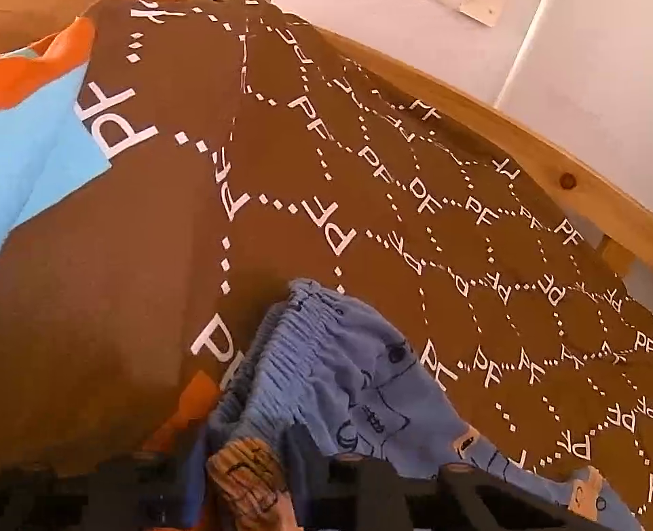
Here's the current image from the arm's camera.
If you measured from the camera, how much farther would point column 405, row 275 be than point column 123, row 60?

12.9 cm

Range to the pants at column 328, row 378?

18.9 cm

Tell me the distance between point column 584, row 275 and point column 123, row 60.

49.3 cm

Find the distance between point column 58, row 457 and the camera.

10.8 cm

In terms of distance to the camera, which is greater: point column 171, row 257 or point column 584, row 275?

point column 584, row 275

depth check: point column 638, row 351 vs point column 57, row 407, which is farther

point column 638, row 351

